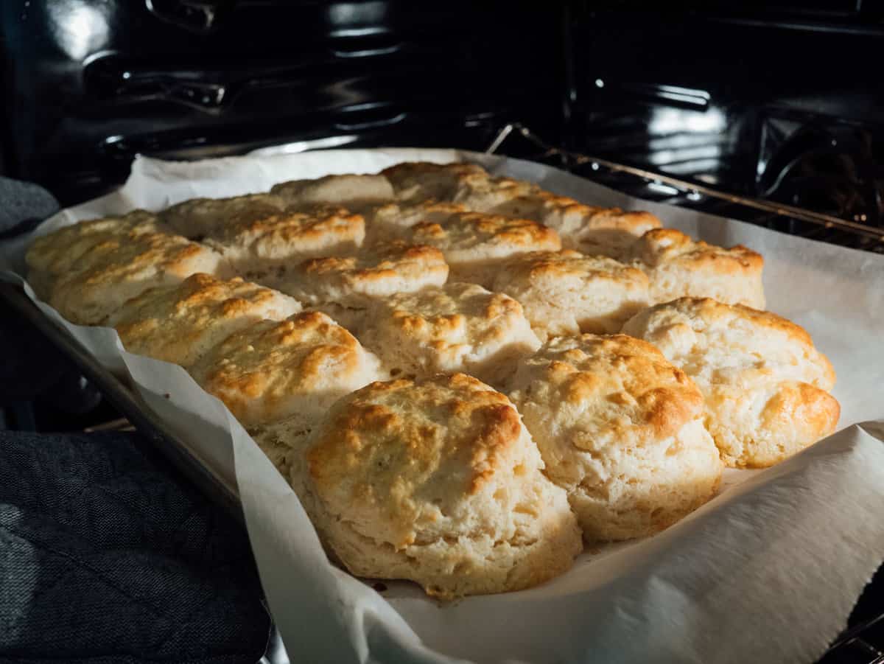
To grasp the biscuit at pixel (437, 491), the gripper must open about 73 mm.
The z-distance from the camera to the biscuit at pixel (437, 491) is 354 mm.
